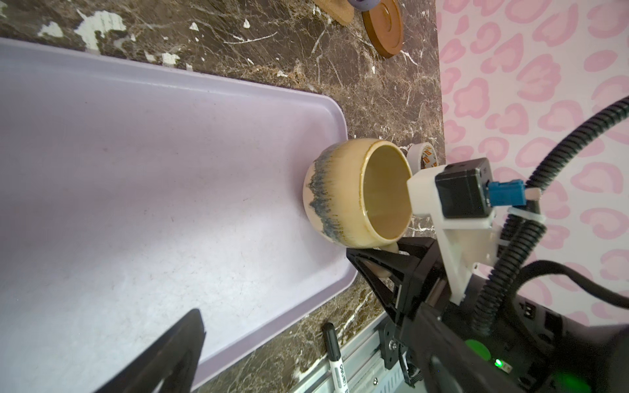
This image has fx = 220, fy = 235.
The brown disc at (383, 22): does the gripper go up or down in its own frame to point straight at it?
Up.
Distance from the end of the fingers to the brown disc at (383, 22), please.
About 16.8 inches.
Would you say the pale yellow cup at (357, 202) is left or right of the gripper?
Right.
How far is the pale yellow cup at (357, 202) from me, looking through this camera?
About 6.9 inches.
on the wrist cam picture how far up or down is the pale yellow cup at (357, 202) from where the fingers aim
0.2 inches up.
